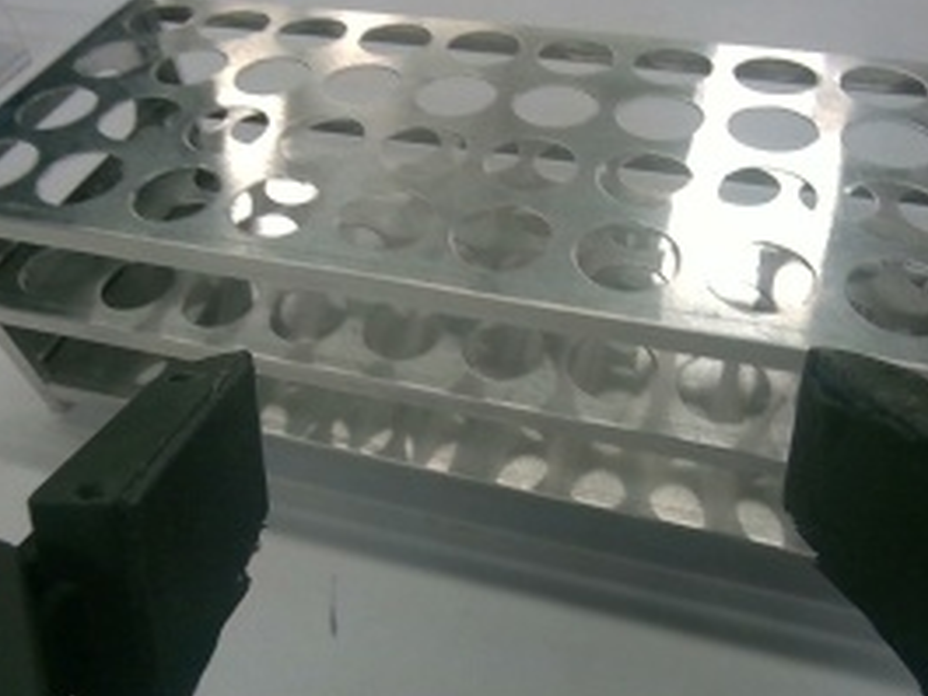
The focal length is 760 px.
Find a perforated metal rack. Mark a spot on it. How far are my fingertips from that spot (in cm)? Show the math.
Where the fingertips would meet: at (532, 449), depth ≈ 11.2 cm
Perforated metal rack: at (527, 232), depth ≈ 14.7 cm
Ahead = object depth - fingertip depth = 14.7 - 11.2 = 3.5 cm
Right of the fingertips ≈ 0.2 cm
Down from the fingertips ≈ -4.0 cm
Distance = √(ahead² + right² + down²) = √(3.5² + 0.2² + (-4.0)²) = 5.3 cm
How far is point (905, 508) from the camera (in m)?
0.080
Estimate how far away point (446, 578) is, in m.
0.182
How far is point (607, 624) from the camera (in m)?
0.174
